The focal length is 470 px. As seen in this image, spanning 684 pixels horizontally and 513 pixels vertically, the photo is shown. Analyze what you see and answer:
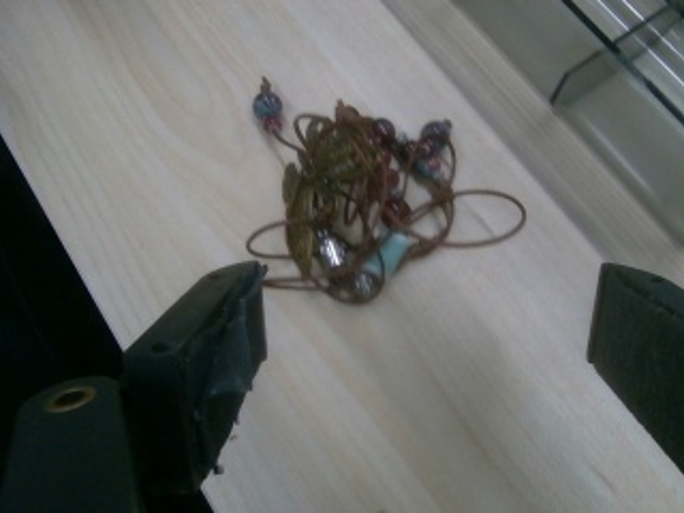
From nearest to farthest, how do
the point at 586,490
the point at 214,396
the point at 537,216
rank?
the point at 214,396, the point at 586,490, the point at 537,216

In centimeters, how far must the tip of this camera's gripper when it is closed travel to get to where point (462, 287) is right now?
3.7

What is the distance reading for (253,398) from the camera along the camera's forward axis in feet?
0.461

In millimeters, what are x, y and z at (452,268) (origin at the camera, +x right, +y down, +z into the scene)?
(35, 4, 145)

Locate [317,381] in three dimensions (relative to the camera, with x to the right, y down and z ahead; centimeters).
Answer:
(-0.7, 3.7, 14.0)

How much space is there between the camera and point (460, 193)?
150 mm

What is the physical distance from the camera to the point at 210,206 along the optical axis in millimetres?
158

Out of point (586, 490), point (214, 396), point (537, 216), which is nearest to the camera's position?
point (214, 396)

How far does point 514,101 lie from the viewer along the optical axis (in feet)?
0.515

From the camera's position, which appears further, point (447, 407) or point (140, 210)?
point (140, 210)

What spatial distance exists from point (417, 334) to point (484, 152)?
0.065m

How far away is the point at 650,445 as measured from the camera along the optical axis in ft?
0.413

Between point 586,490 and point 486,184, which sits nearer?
point 586,490

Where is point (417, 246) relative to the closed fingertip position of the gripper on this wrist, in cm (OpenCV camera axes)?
(0.5, -0.9, 3.3)

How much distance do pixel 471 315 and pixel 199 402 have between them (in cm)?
9.3

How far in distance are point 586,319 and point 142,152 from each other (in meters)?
0.156

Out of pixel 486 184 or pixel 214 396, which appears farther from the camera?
pixel 486 184

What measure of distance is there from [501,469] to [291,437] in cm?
6.1

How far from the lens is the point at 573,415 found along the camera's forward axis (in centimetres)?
13.0

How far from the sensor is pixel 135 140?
16.7 centimetres

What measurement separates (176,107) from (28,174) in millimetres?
54

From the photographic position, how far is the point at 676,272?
0.449 feet

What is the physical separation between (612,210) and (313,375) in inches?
4.29

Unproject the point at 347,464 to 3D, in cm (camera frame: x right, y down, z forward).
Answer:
(0.2, 6.0, 13.3)

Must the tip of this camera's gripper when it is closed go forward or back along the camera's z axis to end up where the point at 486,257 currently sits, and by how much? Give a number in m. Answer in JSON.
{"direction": "forward", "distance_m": 0.033}

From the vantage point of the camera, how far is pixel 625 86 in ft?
0.503

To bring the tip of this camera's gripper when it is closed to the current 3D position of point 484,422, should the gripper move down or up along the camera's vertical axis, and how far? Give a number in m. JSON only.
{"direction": "down", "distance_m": 0.042}
